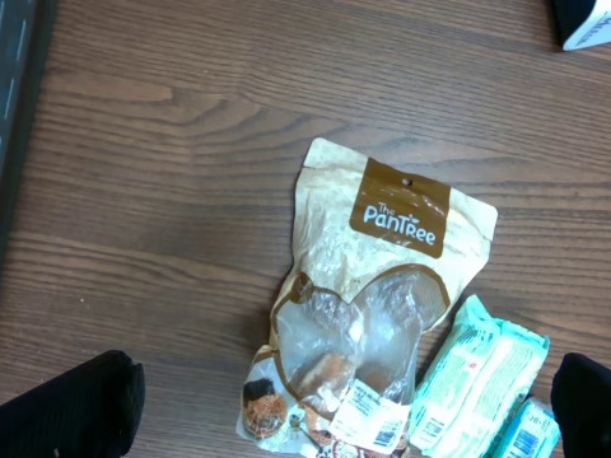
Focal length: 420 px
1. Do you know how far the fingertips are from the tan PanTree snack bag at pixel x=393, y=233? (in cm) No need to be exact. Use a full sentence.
The distance separating the tan PanTree snack bag at pixel x=393, y=233 from the fingertips is 20 centimeters.
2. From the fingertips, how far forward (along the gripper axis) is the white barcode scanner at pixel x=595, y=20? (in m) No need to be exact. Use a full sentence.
In the pointing direction, the distance still to close between the jaws and the white barcode scanner at pixel x=595, y=20 is 0.25 meters.
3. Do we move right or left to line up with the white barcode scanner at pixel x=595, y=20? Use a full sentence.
In the photo, the white barcode scanner at pixel x=595, y=20 is found to the right of the gripper.
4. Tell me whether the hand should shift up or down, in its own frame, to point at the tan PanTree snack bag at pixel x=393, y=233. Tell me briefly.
Go down.
